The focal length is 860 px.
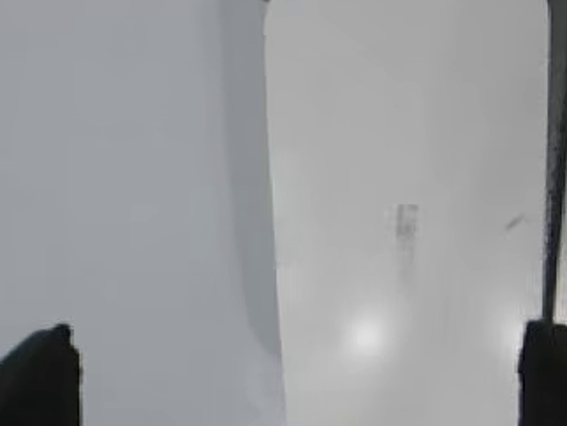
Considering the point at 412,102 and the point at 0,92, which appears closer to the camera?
the point at 412,102

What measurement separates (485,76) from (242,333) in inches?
4.13

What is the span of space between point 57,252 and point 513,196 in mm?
130

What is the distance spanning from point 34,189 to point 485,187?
125 millimetres

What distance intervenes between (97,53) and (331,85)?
71 millimetres

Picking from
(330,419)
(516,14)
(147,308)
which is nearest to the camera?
(516,14)

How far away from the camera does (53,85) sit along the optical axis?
232mm

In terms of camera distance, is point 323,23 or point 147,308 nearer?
point 323,23

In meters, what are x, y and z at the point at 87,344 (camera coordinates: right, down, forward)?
(-0.057, 0.038, 0.256)

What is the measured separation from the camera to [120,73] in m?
0.228

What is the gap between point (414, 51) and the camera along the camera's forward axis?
0.186 m

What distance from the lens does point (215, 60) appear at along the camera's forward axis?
0.223 metres

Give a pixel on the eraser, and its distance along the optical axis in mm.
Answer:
[405,206], 195 mm

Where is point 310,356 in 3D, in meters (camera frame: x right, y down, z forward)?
(0.007, 0.036, 0.215)

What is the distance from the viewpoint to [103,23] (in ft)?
0.736

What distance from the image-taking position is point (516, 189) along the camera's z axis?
0.190 meters

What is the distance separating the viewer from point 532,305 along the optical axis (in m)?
0.197

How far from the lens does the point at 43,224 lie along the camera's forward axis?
9.67 inches
